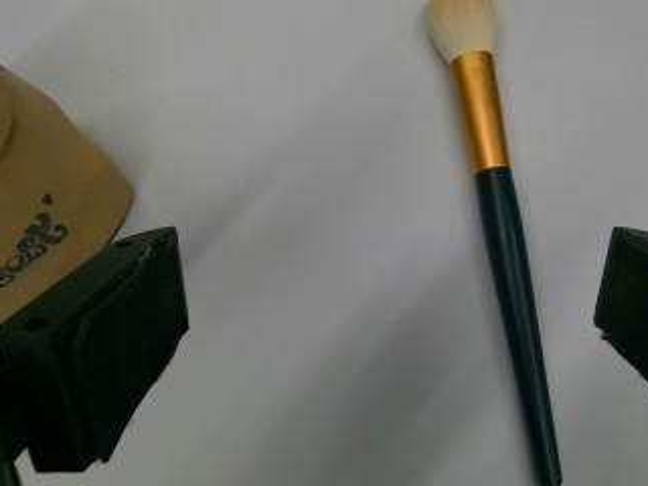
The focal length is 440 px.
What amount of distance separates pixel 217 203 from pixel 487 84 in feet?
0.355

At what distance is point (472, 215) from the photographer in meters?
0.154

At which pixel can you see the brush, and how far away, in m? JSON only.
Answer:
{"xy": [505, 254], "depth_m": 0.139}

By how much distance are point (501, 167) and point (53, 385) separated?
0.135 metres

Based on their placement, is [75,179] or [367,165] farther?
[367,165]

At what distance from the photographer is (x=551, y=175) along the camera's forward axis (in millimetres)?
153

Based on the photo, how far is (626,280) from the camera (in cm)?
7.1

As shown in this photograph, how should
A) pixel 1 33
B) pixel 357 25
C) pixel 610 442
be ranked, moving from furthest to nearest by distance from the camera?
pixel 1 33
pixel 357 25
pixel 610 442

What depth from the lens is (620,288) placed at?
73mm

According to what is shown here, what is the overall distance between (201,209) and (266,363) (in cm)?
6.3

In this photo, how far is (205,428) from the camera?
150mm

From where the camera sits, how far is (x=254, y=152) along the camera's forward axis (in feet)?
0.568

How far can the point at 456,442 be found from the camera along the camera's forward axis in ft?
0.450

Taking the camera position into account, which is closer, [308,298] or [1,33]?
[308,298]

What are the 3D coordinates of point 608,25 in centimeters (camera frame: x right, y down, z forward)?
(11.3, -8.7, 16.4)

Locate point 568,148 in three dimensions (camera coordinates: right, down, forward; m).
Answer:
(0.090, -0.035, 0.155)

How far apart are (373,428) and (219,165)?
11.1 cm

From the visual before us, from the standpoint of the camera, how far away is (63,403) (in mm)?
60
